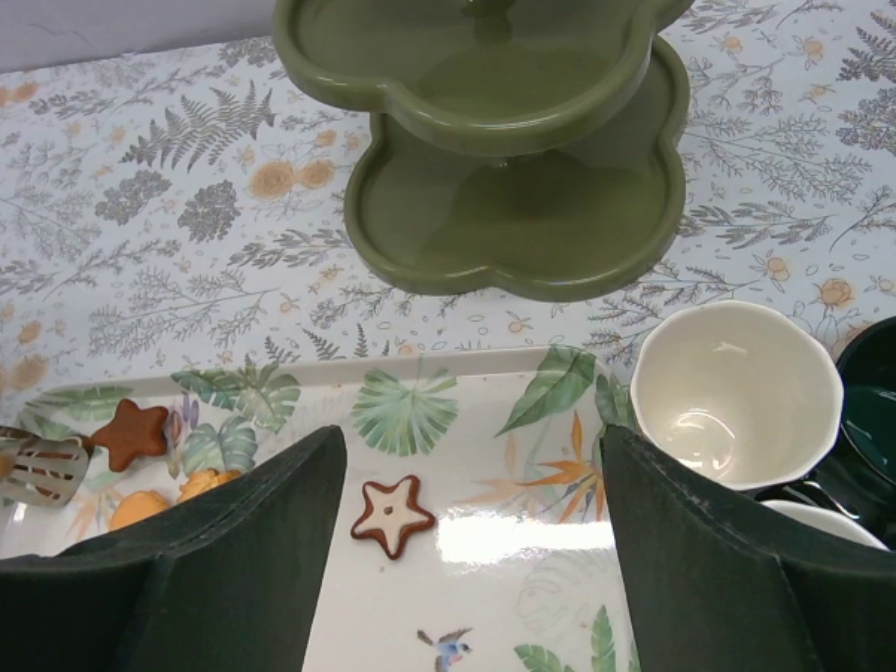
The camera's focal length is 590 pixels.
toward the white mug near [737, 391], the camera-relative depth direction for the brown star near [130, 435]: closer
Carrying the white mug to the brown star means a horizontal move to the left in the frame.
